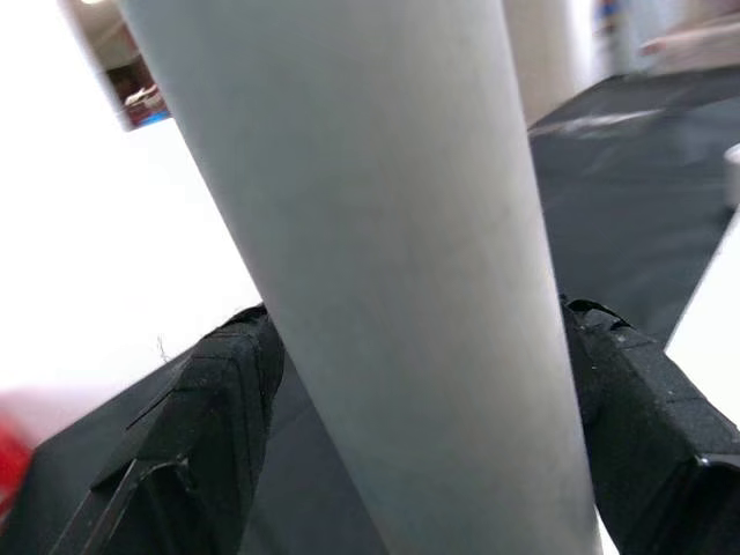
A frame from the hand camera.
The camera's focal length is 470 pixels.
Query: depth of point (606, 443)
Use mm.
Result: Its depth is about 71 millimeters.
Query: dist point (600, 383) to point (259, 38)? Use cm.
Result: It's about 6.8 centimeters.
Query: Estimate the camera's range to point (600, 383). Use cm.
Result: It's about 7.2 centimeters away.
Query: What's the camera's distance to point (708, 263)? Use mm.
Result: I'd estimate 297 millimeters.
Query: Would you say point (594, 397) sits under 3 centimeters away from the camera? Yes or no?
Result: No
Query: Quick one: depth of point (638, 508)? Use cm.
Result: 6.5 centimeters from the camera.
